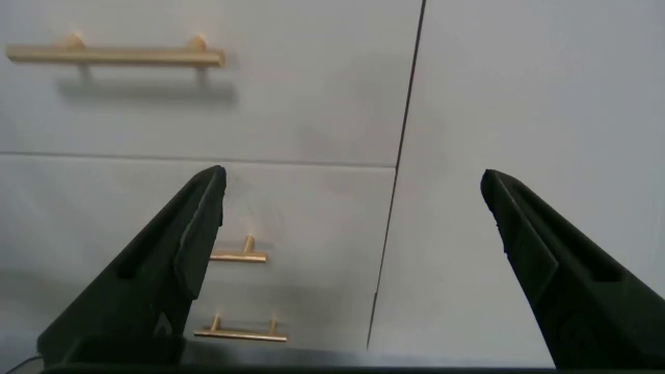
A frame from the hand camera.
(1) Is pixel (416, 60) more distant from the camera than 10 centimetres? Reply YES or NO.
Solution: YES.
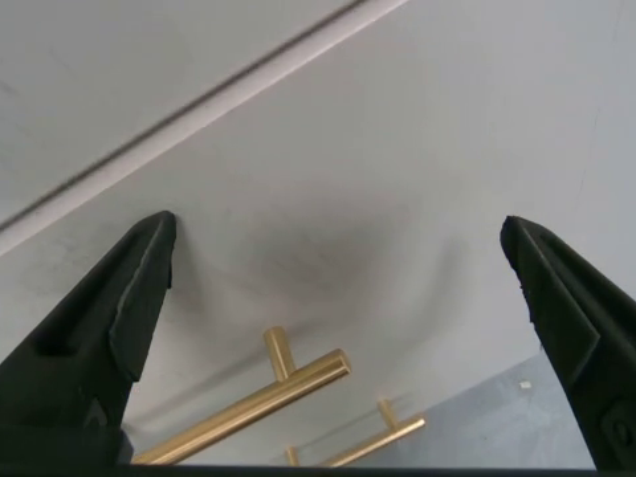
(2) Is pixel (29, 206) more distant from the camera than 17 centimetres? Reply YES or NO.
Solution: NO.
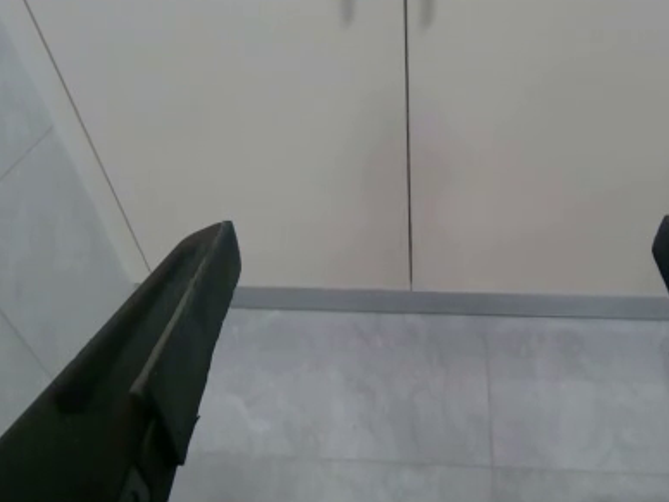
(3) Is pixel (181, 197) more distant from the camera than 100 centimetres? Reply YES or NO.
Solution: NO.
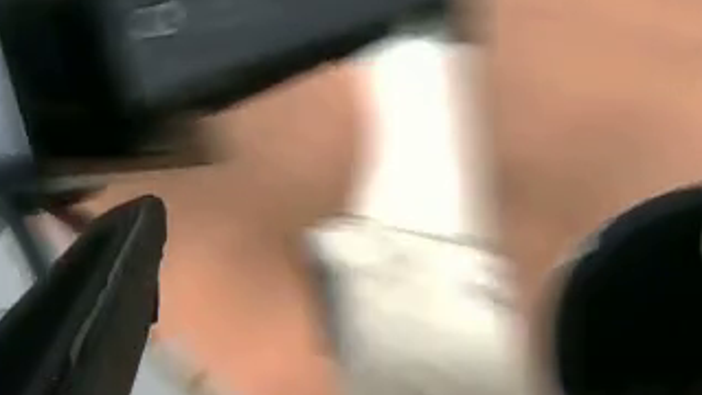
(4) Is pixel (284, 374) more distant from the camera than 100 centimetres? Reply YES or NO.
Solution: NO.
